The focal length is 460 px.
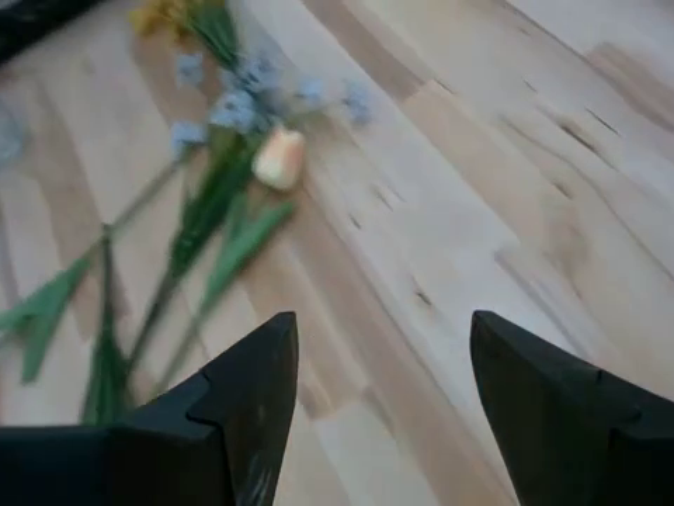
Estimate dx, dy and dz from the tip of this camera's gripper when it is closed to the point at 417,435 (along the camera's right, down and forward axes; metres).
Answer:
(0.035, 0.088, 0.154)

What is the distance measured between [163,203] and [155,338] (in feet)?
0.390

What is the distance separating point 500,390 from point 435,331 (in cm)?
20.0

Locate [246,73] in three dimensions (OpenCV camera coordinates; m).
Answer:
(-0.075, -0.149, 0.376)

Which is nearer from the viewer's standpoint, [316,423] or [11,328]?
[316,423]

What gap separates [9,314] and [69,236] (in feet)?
0.259

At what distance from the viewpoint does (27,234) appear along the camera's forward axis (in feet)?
1.366

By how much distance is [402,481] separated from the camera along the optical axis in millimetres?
255

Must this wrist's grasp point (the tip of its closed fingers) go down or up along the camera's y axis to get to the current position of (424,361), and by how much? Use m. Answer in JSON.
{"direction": "down", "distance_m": 0.048}

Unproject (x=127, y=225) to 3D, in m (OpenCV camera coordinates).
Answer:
(-0.180, -0.023, 0.388)

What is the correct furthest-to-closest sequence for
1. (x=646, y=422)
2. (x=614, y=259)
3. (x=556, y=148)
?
1. (x=556, y=148)
2. (x=614, y=259)
3. (x=646, y=422)

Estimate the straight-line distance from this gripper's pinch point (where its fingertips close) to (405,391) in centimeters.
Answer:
18.1

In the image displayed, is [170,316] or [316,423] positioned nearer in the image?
[316,423]

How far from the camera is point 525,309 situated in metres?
0.275

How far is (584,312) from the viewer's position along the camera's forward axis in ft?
0.872

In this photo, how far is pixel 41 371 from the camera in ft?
1.147

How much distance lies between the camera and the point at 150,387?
320 millimetres

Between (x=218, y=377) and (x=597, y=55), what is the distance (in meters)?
0.381

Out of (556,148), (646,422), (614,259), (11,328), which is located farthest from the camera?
(11,328)

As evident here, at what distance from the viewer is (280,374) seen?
8.4cm

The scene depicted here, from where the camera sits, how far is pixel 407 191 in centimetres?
33.0

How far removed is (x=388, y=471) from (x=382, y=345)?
7.4 cm

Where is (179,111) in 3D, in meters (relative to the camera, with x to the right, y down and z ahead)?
(-0.150, -0.134, 0.430)

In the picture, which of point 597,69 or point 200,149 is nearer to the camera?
point 597,69

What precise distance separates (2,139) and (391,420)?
1.533 ft

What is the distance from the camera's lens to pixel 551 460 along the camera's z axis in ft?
0.233

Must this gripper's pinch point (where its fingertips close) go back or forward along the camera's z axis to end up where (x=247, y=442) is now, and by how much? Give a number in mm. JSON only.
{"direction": "back", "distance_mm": 41}
